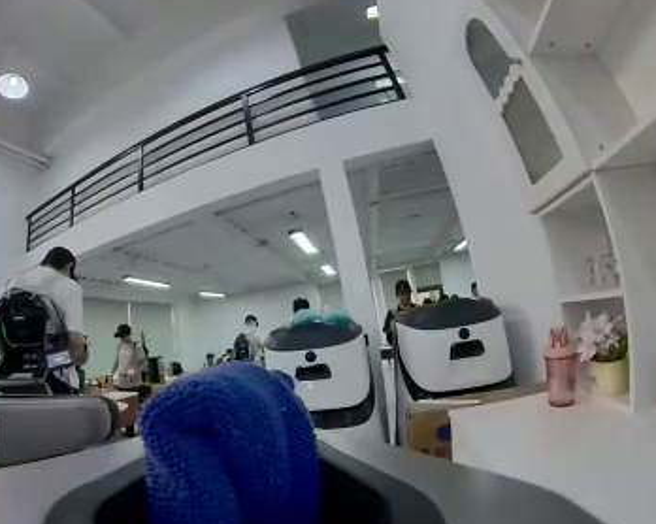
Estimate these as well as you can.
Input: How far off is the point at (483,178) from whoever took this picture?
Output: That's 62.7 inches.
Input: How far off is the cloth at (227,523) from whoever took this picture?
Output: That's 1.9 inches.
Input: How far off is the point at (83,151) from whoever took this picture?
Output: That's 127.1 inches.
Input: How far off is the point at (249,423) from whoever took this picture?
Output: That's 2.3 inches.
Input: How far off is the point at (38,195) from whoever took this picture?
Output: That's 132.1 inches.
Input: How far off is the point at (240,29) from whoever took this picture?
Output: That's 117.9 inches.
